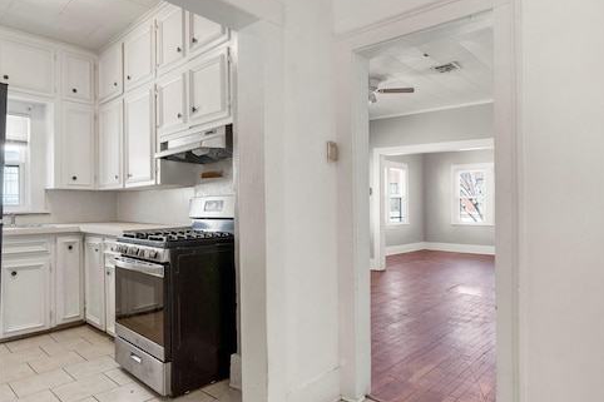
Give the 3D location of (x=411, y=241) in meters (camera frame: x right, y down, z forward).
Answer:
(2.70, 0.98, 9.06)

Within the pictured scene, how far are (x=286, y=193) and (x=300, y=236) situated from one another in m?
0.25

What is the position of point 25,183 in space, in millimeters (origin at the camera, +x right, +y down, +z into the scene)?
(-2829, -178, 4000)

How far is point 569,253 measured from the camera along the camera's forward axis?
1.48 metres

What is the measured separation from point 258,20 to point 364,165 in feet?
3.20

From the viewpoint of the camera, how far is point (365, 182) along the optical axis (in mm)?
2266

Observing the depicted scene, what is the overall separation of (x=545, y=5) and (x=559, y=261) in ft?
3.50

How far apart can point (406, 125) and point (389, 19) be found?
15.2 ft

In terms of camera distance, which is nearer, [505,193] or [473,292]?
[505,193]

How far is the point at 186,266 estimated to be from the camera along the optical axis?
2.34 m

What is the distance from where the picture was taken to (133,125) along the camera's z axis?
356 centimetres

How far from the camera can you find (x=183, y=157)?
3249mm

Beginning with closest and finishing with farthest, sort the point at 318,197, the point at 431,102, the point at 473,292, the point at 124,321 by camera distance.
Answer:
the point at 318,197, the point at 124,321, the point at 473,292, the point at 431,102

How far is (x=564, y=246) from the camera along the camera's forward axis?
58.7 inches

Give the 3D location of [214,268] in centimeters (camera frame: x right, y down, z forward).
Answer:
(-57, 45, 250)

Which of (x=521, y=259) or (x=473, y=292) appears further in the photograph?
(x=473, y=292)

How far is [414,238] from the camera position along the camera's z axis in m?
9.14

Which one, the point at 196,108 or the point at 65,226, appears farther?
the point at 65,226

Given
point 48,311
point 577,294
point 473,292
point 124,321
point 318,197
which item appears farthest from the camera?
point 473,292

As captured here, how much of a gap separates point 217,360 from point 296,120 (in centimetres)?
163

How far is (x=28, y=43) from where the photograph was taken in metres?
3.70

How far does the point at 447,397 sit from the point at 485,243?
708 cm

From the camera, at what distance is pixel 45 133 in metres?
4.05
